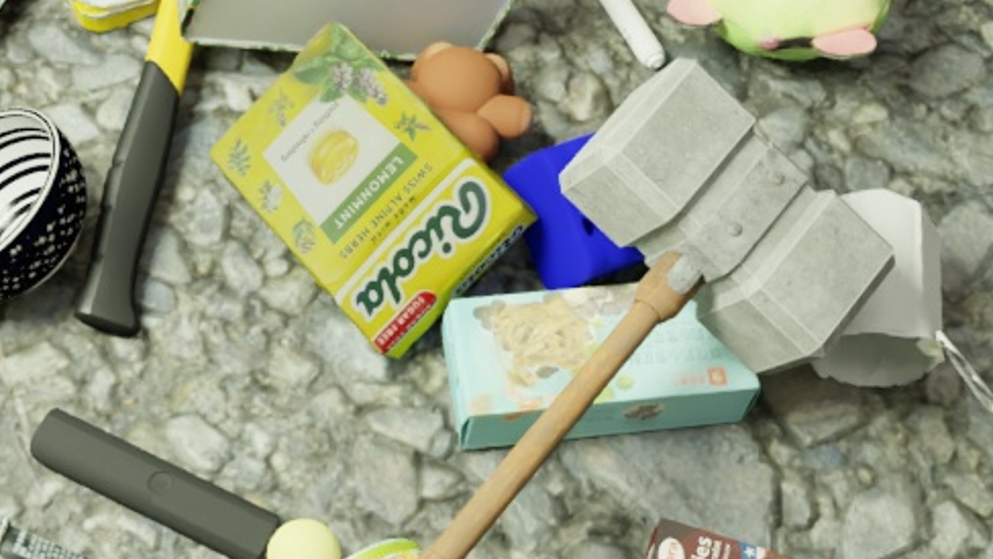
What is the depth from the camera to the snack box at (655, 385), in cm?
108.2
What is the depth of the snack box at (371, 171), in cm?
111.5
